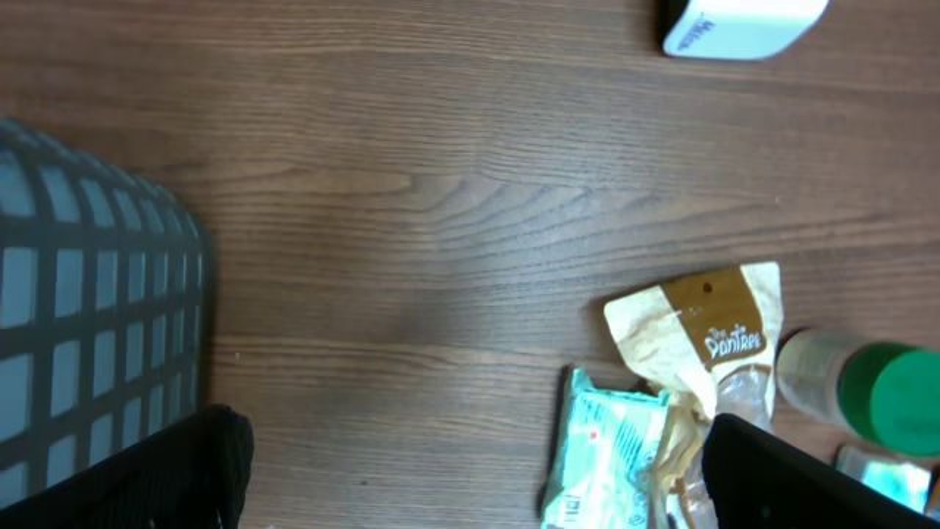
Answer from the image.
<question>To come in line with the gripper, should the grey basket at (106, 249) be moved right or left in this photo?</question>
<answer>right</answer>
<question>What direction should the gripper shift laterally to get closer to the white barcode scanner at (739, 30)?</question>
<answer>right</answer>
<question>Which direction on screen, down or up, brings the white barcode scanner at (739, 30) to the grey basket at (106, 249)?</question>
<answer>down</answer>
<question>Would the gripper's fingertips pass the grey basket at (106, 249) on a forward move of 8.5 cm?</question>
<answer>nope</answer>
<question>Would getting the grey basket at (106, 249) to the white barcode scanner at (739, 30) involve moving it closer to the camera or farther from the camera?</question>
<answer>farther</answer>
